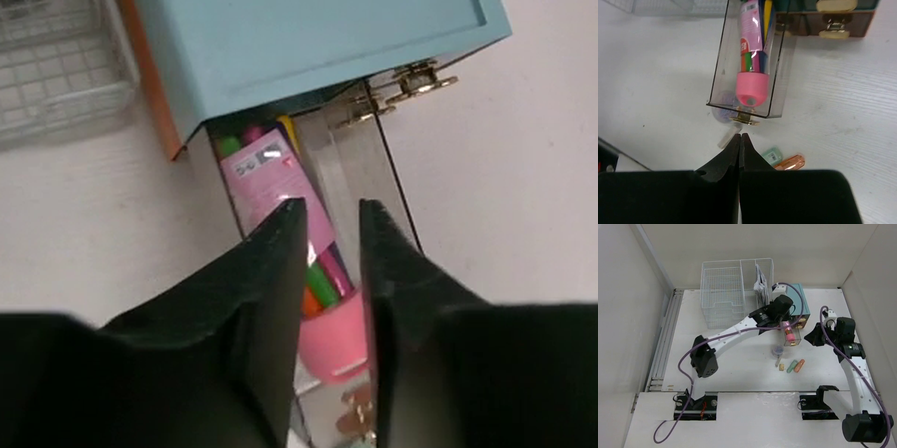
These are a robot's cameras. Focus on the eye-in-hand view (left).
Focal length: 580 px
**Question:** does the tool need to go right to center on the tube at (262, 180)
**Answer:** No.

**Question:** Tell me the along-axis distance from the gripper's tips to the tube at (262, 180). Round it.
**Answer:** 7cm.

